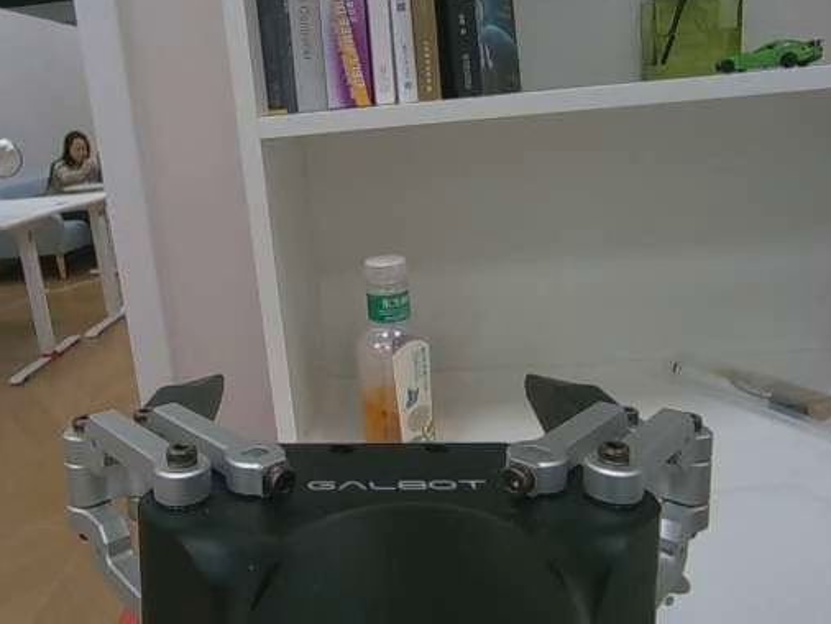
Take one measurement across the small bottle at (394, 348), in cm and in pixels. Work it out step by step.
Actual size ≈ 6.6 cm
Edges: (359, 350), (428, 347)
Size in pixels = √((428 − 359)² + (350 − 347)²) = 69 px
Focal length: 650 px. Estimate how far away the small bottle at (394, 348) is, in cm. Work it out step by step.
Distance from the camera = focal length × actual size / size in pixels = 650 × 6.6 / 69 = 62.2 cm
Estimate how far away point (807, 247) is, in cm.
76.5
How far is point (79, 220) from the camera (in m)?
4.869
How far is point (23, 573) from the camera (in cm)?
167.7
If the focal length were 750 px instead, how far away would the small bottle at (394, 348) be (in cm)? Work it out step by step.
Distance from the camera = focal length × actual size / size in pixels = 750 × 6.6 / 69 = 71.7 cm
